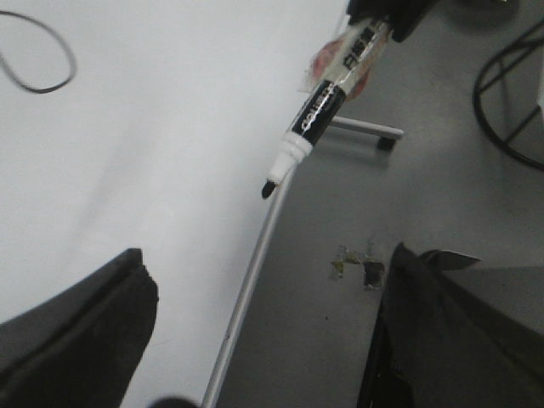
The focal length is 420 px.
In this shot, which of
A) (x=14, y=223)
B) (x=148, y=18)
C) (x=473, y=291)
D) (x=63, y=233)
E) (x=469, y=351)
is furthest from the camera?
(x=473, y=291)

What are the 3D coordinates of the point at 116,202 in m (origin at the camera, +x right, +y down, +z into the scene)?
(-0.125, 0.014, 0.334)

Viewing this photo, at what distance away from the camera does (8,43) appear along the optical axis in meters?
0.28

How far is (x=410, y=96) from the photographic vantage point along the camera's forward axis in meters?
1.35

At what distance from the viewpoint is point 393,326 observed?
0.11m

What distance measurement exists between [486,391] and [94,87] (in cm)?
32.5

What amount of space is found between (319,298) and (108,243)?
85.4 centimetres

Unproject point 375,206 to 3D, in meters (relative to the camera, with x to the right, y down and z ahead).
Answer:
(0.295, 0.063, 1.200)

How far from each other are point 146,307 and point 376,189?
3.839 feet

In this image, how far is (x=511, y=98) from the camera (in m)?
1.32

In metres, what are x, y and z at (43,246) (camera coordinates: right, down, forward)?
(-0.160, 0.043, 0.294)

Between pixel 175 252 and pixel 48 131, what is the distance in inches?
5.70

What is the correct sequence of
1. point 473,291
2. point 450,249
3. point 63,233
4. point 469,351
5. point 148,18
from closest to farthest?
point 469,351
point 63,233
point 148,18
point 473,291
point 450,249

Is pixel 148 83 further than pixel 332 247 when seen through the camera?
No

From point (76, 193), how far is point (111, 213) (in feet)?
0.10

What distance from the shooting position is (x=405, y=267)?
0.10 m

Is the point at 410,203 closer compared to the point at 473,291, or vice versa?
the point at 473,291

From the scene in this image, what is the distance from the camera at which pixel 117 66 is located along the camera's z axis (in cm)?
33.5

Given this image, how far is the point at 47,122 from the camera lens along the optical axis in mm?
298

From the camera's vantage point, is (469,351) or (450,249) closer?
(469,351)

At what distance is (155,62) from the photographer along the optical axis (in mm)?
360

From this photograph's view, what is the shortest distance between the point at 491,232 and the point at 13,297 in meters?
1.18

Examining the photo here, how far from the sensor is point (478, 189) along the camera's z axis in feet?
3.97
